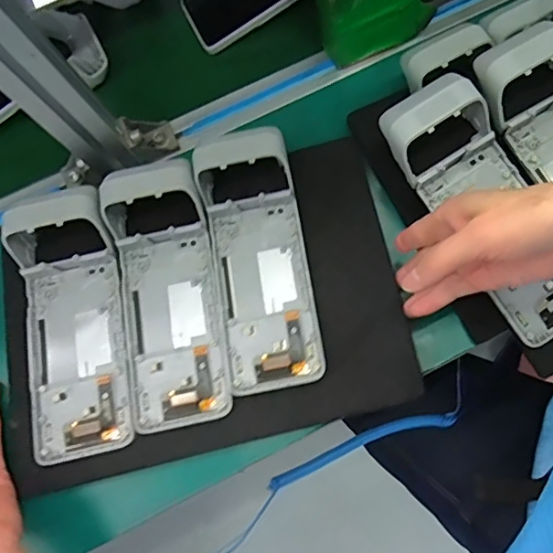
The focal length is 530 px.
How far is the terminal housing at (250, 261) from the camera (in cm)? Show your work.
Endpoints: (237, 131), (283, 389)
Actual size ~ 22.6 cm
Size in the image = sqrt((283 - 237)**2 + (389 - 131)**2) = 262 px
Distance from the camera = focal length * actual size / size in the image = 530 * 22.6 / 262 = 45.7 cm
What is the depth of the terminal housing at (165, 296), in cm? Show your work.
Endpoints: (146, 165), (188, 425)
Actual size ~ 22.5 cm
Size in the image = sqrt((188 - 146)**2 + (425 - 165)**2) = 263 px
Distance from the camera = focal length * actual size / size in the image = 530 * 22.5 / 263 = 45.3 cm
